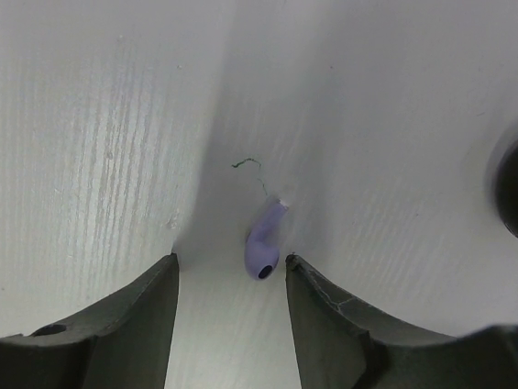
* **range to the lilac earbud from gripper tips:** 0.013 metres
